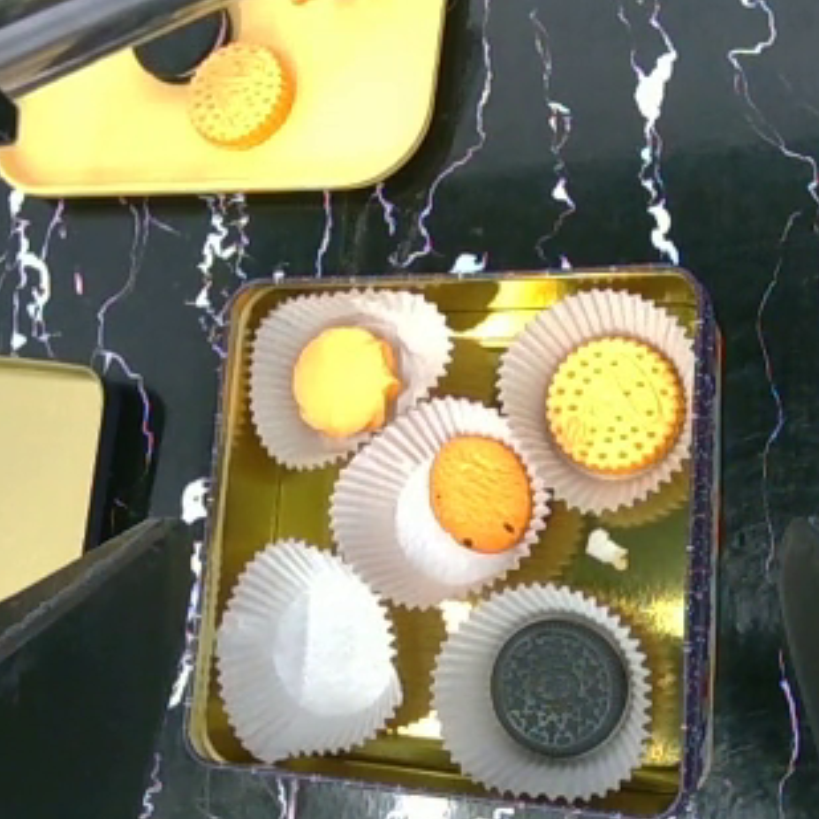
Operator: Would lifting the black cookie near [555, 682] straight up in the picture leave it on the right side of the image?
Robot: yes
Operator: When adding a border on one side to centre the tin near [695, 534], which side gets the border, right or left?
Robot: right
